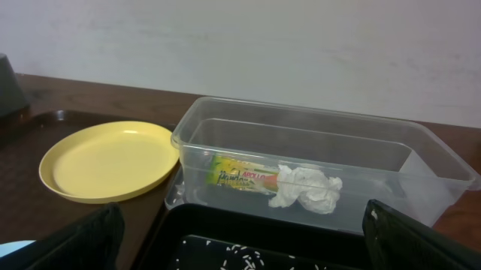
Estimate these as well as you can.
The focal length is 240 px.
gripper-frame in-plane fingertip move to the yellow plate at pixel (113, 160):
190 mm to the left, then 118 mm down
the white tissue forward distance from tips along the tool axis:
142 mm
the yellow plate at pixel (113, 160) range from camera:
365 mm
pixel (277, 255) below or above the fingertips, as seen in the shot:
below
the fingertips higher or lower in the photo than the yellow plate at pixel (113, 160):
lower
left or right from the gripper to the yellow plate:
left
